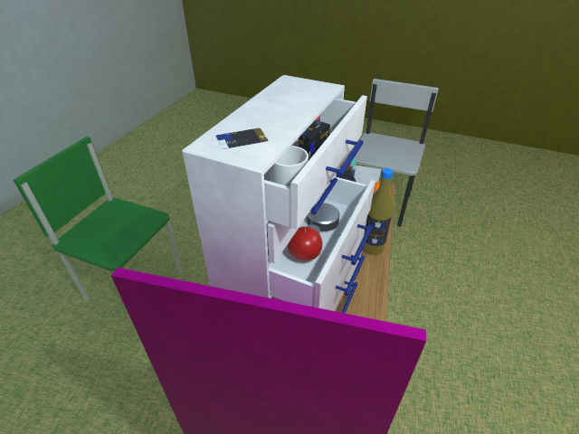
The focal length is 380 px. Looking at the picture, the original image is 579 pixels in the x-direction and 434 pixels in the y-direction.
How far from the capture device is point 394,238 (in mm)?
2592

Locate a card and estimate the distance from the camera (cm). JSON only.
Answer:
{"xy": [241, 138], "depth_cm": 69.4}

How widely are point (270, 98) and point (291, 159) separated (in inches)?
7.15

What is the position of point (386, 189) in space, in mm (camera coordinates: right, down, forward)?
(280, -80, 1097)

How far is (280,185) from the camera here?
0.632 meters

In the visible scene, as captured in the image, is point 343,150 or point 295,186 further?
point 343,150

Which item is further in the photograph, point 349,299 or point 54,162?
point 54,162

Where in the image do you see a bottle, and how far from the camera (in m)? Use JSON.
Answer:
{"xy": [380, 215], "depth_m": 1.133}

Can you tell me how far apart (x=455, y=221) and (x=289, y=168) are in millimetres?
2376

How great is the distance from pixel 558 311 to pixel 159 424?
217.0cm

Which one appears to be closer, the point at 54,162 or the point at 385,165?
the point at 54,162

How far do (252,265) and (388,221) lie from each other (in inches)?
21.44

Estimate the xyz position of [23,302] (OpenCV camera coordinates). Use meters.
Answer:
(-1.529, 0.491, 2.183)

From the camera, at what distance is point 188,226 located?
2.682 meters

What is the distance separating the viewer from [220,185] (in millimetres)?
671

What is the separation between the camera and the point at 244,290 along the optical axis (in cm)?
84.2

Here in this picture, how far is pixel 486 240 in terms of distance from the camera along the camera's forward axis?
2.579 meters

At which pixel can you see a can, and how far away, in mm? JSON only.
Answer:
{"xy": [325, 217], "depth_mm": 976}

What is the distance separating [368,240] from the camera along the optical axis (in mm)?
1211

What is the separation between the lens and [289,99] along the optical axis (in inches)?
32.72
